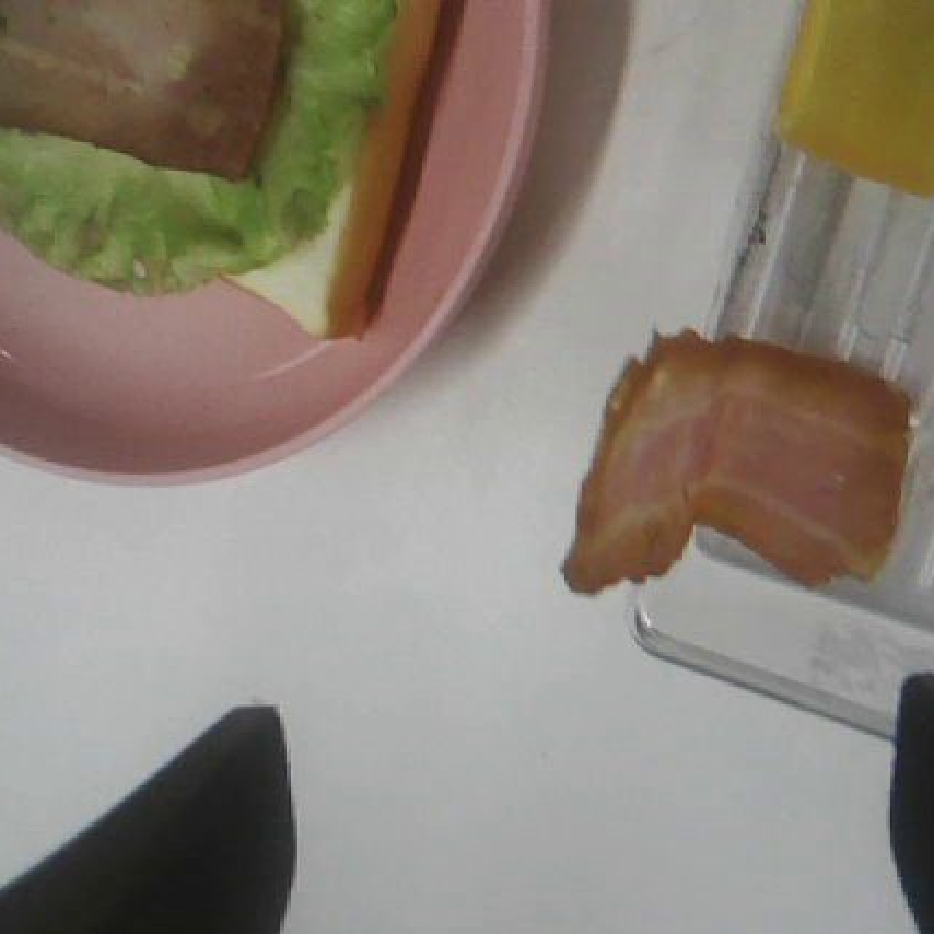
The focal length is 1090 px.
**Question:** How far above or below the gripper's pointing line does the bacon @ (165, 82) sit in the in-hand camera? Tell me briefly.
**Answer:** Target offset 6.9cm up.

